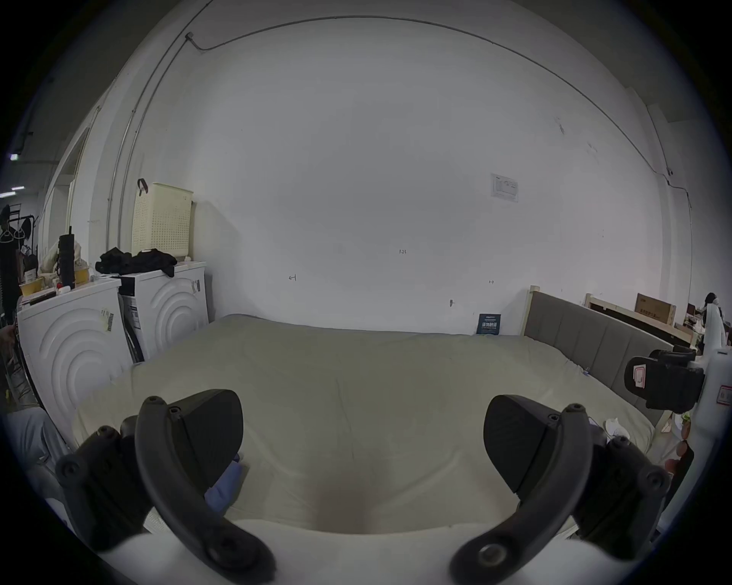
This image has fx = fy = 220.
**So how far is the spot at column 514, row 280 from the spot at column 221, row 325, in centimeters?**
184.5

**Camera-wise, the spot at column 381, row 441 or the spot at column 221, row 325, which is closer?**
spot at column 381, row 441

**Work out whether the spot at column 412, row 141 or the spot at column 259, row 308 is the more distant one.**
spot at column 259, row 308

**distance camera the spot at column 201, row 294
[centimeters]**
109.2

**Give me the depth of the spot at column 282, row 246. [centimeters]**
121.5

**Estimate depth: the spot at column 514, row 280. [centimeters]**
123.9

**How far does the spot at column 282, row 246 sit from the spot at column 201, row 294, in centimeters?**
61.1

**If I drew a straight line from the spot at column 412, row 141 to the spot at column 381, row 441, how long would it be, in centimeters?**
145.5

